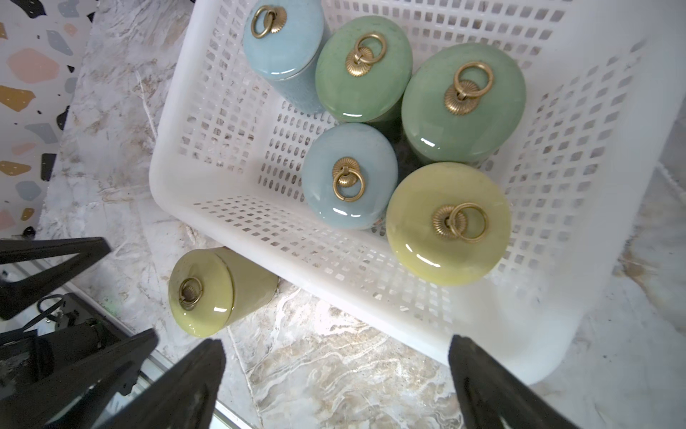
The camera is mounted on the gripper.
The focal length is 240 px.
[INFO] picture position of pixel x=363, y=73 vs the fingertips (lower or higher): higher
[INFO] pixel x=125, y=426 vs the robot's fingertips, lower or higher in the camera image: lower
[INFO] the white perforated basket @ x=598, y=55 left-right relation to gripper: right
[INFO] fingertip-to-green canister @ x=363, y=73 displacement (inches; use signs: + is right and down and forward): 1, -4, 6
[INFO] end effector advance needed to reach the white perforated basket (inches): 5
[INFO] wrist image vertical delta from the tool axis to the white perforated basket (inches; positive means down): -4
